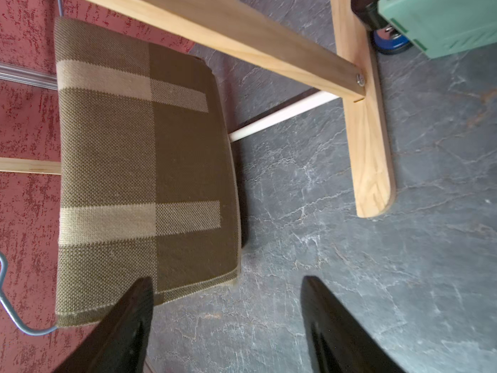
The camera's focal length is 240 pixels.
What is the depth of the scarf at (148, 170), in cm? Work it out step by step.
True size: about 18.8 cm
Opposite edges: (62, 171), (234, 170)
Apparent size = sqrt((234 - 62)^2 + (171 - 170)^2) = 172 px
Distance = focal length * true size / apparent size = 240 * 18.8 / 172 = 26.2 cm
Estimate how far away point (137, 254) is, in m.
0.23
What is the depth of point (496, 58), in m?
0.16
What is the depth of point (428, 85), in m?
0.19
